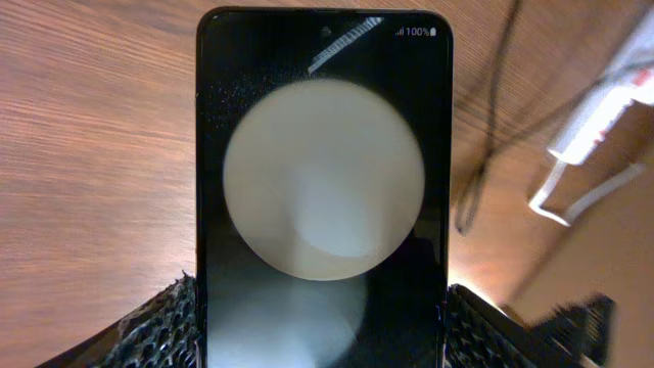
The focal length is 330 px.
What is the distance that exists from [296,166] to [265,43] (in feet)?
0.106

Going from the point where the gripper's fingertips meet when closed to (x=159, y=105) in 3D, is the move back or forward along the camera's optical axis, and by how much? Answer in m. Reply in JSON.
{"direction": "forward", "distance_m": 0.102}

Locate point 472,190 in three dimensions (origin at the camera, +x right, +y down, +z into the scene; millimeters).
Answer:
(189, 8, 432)

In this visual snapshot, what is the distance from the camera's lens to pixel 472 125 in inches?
14.00

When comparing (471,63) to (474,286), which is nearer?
(471,63)

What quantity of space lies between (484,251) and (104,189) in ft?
1.855

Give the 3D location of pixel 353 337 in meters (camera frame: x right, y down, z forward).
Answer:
(0.007, 0.043, 0.093)

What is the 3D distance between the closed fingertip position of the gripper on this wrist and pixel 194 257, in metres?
0.210

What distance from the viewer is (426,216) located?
9.1 cm

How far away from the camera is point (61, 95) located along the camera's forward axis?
17.1 cm

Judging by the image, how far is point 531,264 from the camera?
75.5 centimetres

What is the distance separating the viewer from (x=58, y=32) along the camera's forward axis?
0.518 feet

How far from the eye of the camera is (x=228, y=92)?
3.34 inches

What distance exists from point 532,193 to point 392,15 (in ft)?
1.812

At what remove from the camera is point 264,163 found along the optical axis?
0.087 m

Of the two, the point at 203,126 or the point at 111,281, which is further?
the point at 111,281

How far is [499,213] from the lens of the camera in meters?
0.513

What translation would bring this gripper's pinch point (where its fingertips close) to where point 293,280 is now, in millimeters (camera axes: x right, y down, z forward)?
(-8, -8, -6)

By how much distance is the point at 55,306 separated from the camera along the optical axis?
0.776ft

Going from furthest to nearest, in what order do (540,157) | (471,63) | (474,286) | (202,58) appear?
1. (474,286)
2. (540,157)
3. (471,63)
4. (202,58)

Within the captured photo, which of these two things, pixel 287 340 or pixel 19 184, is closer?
pixel 287 340

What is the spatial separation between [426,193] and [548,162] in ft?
1.672

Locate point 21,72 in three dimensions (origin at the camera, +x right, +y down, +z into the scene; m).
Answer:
(-0.148, -0.055, 0.159)

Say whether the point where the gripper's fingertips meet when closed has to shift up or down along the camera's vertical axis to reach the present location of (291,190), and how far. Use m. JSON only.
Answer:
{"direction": "up", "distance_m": 0.032}

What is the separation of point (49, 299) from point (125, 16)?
0.201 m

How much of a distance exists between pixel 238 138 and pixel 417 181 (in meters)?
0.049

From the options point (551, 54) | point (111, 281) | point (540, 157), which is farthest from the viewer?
point (540, 157)
